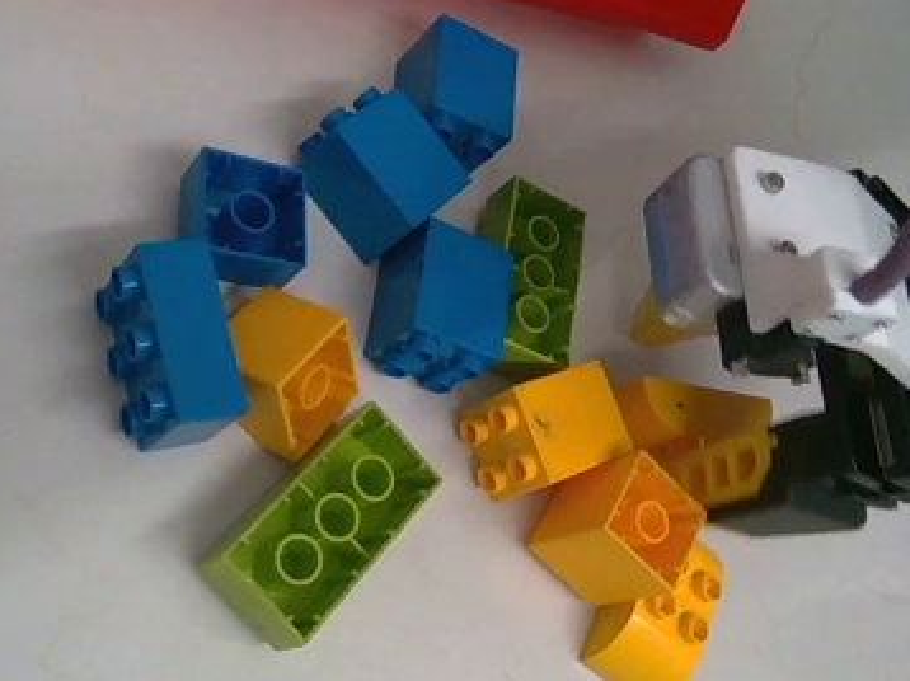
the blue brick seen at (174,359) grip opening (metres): 0.033
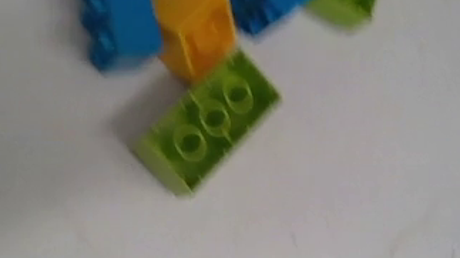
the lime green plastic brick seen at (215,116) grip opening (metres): 0.031
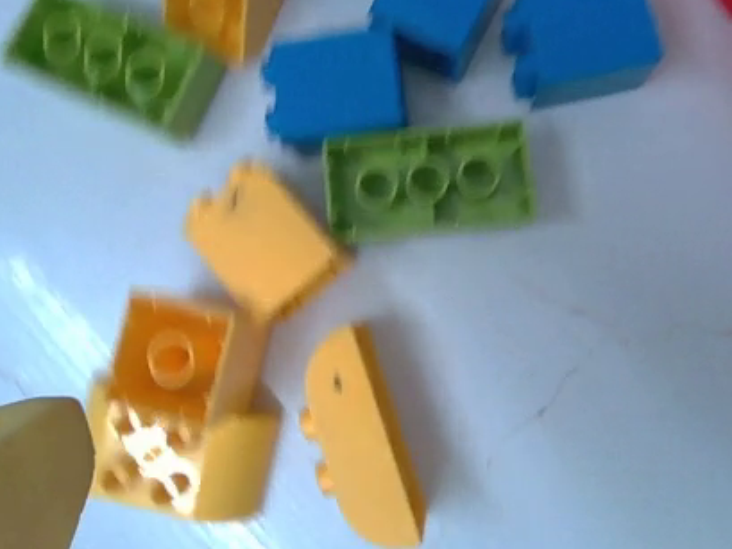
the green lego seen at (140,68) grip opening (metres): 0.030
